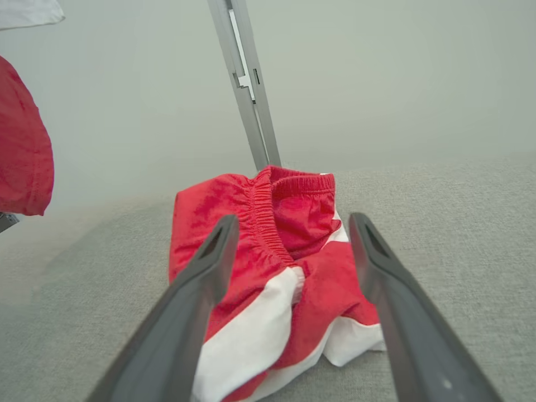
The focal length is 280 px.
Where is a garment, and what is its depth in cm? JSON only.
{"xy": [326, 320], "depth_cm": 15.8}
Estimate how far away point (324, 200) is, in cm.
24.8
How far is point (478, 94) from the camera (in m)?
0.598
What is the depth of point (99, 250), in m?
0.338
